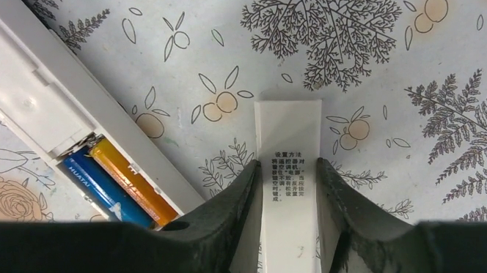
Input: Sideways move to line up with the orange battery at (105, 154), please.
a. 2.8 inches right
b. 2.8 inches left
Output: b
